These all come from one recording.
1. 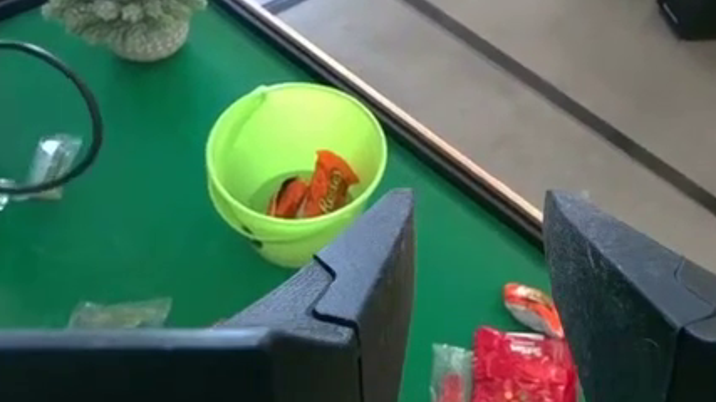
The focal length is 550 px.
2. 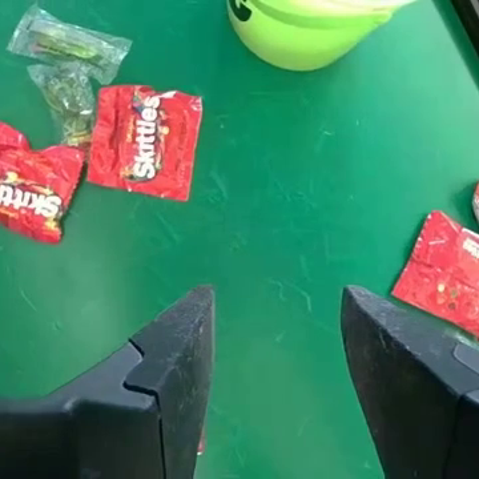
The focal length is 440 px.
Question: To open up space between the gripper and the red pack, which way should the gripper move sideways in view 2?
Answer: right

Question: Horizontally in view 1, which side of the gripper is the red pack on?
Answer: right

